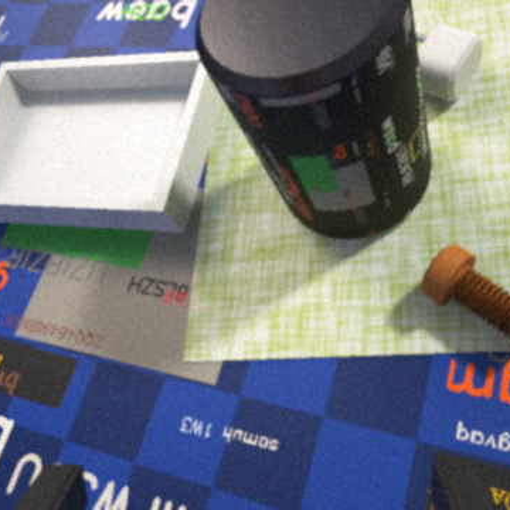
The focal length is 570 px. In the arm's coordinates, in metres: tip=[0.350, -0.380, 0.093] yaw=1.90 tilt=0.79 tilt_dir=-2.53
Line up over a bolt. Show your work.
Bolt: pixel (479, 295)
Where the gripper would land if lowered vertically: (345, 496)
Error right in the picture: about 0.061 m
Error up in the picture: about 0.070 m
Picture right, in the arm's axes = (cos(yaw), sin(yaw)) = (cos(1.90), sin(1.90)) = (-0.323, 0.946)
Picture up, in the arm's axes = (-sin(yaw), cos(yaw)) = (-0.946, -0.323)
Move = error right * picture right + error up * picture up = 0.061 * (-0.323, 0.946) + 0.070 * (-0.946, -0.323) = (-0.086, 0.035) m
Target = tip + move = (0.350, -0.380) + (-0.086, 0.035) = (0.264, -0.345) m
Distance to move = sqrt((-0.086)^2 + 0.035^2) = 0.093 m
Lined up before moving (within 0.02 m)? 0.093 >= 0.02, so no
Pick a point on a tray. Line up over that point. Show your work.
Tray: pixel (88, 143)
Where the gripper would land if lowered vertically: (345, 496)
Error right in the picture: about -0.146 m
Error up in the picture: about 0.196 m
Picture right, in the arm's axes = (cos(yaw), sin(yaw)) = (cos(1.90), sin(1.90)) = (-0.323, 0.946)
Picture up, in the arm's axes = (-sin(yaw), cos(yaw)) = (-0.946, -0.323)
Move = error right * picture right + error up * picture up = -0.146 * (-0.323, 0.946) + 0.196 * (-0.946, -0.323) = (-0.138, -0.201) m
Target = tip + move = (0.350, -0.380) + (-0.138, -0.201) = (0.212, -0.581) m
Distance to move = sqrt((-0.138)^2 + (-0.201)^2) = 0.244 m
Lined up before moving (within 0.02 m)? 0.244 >= 0.02, so no
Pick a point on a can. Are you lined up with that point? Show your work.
Can: pixel (326, 104)
Where the gripper would land if lowered vertically: (345, 496)
Error right in the picture: about 0.019 m (as if seen from straight overhead; perspective puts the point's pixel left of the landing spot)
Error up in the picture: about 0.110 m
Picture right, in the arm's axes = (cos(yaw), sin(yaw)) = (cos(1.90), sin(1.90)) = (-0.323, 0.946)
Picture up, in the arm's axes = (-sin(yaw), cos(yaw)) = (-0.946, -0.323)
Move = error right * picture right + error up * picture up = 0.019 * (-0.323, 0.946) + 0.110 * (-0.946, -0.323) = (-0.110, -0.018) m
Target = tip + move = (0.350, -0.380) + (-0.110, -0.018) = (0.240, -0.398) m
Distance to move = sqrt((-0.110)^2 + (-0.018)^2) = 0.111 m
Lined up (within 0.02 m)? 0.111 >= 0.02, so no
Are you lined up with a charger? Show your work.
Charger: pixel (448, 61)
Where the gripper would land if lowered vertically: (345, 496)
Error right in the picture: about 0.063 m
Error up in the picture: about 0.185 m
Picture right, in the arm's axes = (cos(yaw), sin(yaw)) = (cos(1.90), sin(1.90)) = (-0.323, 0.946)
Picture up, in the arm's axes = (-sin(yaw), cos(yaw)) = (-0.946, -0.323)
Move = error right * picture right + error up * picture up = 0.063 * (-0.323, 0.946) + 0.185 * (-0.946, -0.323) = (-0.195, 0.000) m
Target = tip + move = (0.350, -0.380) + (-0.195, 0.000) = (0.155, -0.380) m
Distance to move = sqrt((-0.195)^2 + 0.000^2) = 0.195 m
Lined up (within 0.02 m)? 0.195 >= 0.02, so no
